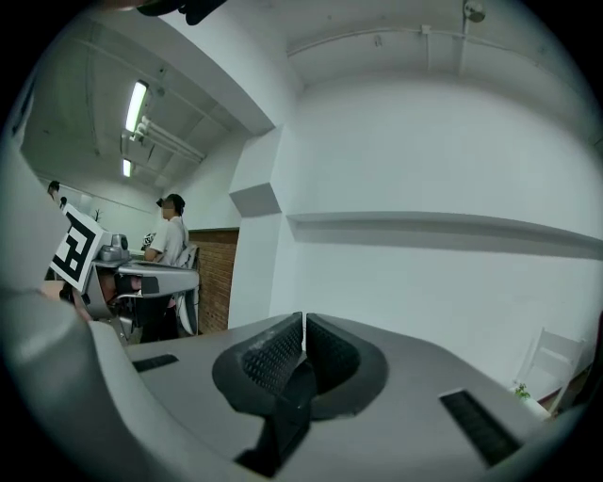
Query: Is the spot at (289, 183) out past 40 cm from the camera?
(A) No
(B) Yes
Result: B
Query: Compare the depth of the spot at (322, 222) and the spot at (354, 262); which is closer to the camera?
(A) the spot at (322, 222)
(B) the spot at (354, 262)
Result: B
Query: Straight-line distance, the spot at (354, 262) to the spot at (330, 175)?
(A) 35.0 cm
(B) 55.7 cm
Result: B
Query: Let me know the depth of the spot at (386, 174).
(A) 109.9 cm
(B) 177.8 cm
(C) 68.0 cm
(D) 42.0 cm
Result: C
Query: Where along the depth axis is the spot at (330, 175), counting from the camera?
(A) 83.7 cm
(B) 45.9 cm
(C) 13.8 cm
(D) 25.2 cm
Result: A
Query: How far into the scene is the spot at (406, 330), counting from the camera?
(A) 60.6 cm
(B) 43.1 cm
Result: A
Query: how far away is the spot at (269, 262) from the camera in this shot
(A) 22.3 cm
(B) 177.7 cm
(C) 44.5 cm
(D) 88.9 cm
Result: D
